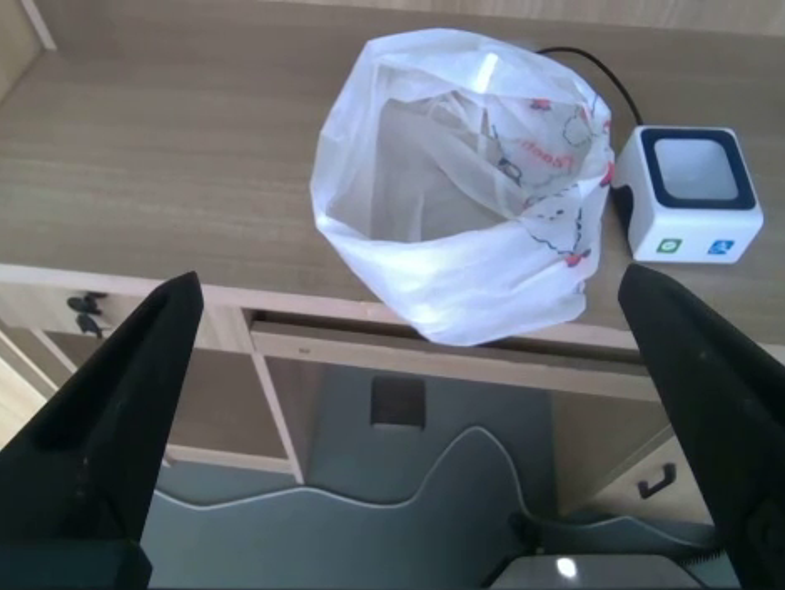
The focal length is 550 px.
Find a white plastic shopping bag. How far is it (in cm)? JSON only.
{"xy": [466, 184], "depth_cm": 53.8}
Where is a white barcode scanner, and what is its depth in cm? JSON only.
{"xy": [692, 191], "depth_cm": 46.7}
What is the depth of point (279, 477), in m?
1.095
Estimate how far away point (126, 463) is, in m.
0.091
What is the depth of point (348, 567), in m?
1.004
